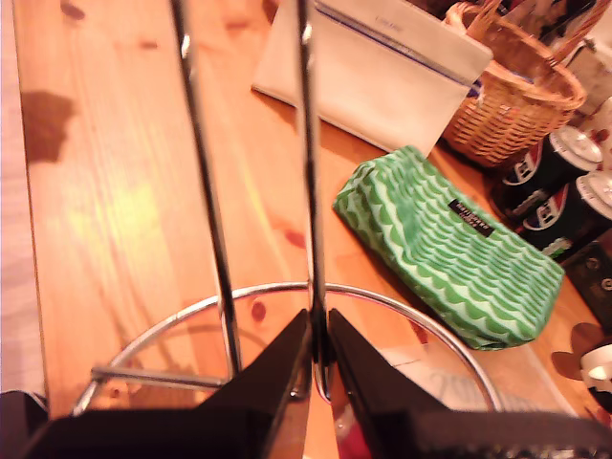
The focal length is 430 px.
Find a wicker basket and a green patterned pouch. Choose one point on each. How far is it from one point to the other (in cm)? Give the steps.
Wicker basket: pixel (532, 95), depth ≈ 48.0 cm
Green patterned pouch: pixel (491, 286), depth ≈ 37.7 cm
Difference across the image ≈ 21.7 cm
Depth difference = 48.0 - 37.7 = 10.3 cm
Distance = √(difference across the image² + depth difference²) = √(21.7² + 10.3²) = 24.0 cm
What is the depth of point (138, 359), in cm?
28.1
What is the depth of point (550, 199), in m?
0.457
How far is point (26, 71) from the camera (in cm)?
39.4
